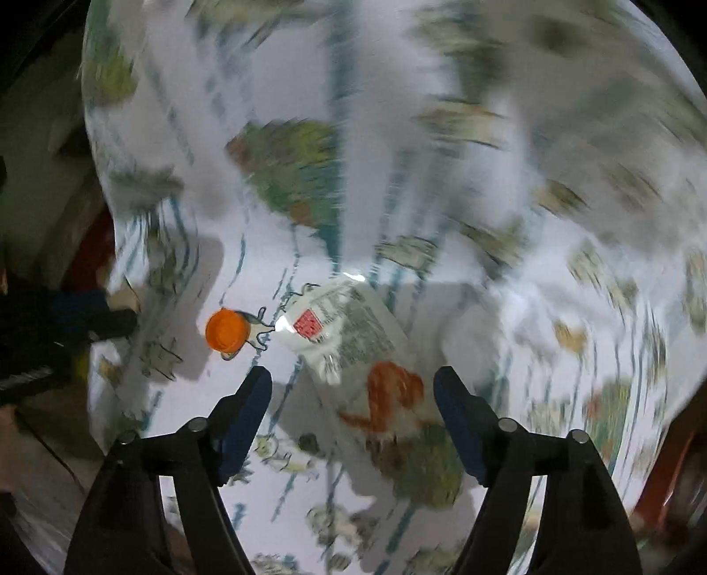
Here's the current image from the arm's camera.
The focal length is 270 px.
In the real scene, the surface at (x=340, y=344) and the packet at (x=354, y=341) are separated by 1.0 cm, point to point.
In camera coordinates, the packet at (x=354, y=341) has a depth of 17.9 cm.
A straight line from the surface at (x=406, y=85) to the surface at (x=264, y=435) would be 19.8 cm long.
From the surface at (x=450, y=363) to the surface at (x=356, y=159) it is 13.5 cm.
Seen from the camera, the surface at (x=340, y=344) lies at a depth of 17.9 cm.
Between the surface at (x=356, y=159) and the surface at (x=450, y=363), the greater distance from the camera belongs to the surface at (x=450, y=363).
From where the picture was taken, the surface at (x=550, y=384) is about 15.4 cm away.
